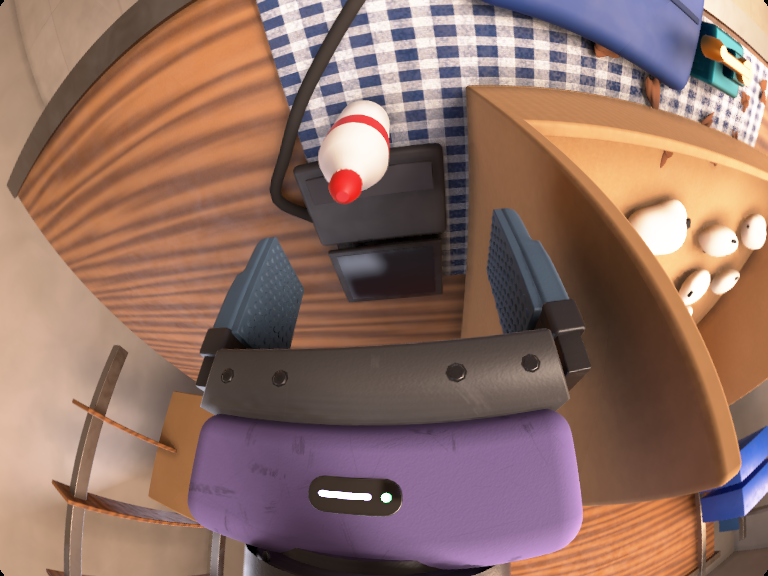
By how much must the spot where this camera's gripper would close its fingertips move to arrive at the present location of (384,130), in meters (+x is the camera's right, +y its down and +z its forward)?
(-0.001, -0.118, 0.089)

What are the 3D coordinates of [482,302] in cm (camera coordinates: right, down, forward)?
(11.9, 1.8, 33.4)

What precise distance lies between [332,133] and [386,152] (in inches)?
1.73

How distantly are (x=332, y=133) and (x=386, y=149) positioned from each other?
1.70 inches

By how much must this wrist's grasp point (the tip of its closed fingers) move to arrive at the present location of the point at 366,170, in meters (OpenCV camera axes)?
(-0.013, -0.066, 0.059)

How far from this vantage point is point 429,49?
0.21 metres

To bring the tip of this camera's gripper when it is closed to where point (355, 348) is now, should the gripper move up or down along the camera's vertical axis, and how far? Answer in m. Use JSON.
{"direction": "down", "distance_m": 0.031}

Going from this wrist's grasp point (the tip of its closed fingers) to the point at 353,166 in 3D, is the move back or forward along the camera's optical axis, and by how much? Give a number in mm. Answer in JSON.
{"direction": "forward", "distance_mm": 50}

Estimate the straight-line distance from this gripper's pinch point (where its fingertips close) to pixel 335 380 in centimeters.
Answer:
7.7

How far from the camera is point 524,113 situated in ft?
0.52

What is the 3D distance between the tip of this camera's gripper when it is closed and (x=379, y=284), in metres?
0.31

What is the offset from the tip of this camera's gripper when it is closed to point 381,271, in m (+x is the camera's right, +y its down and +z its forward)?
(-0.005, -0.008, 0.291)

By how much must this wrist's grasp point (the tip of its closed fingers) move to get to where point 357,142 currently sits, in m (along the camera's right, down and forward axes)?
(-0.020, -0.087, 0.054)

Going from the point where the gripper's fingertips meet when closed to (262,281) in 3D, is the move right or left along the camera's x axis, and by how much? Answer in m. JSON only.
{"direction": "left", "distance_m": 0.050}

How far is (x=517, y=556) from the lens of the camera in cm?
3.3

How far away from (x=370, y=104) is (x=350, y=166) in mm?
123

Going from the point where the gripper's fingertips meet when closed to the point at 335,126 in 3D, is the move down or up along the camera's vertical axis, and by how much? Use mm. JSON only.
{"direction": "up", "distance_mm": 113}

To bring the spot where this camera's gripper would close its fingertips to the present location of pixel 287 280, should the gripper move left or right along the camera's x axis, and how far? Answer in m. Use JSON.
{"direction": "left", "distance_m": 0.047}

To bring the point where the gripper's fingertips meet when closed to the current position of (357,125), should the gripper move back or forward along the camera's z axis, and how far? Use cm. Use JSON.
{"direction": "forward", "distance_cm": 6.2}

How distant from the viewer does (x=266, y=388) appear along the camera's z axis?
6.6cm
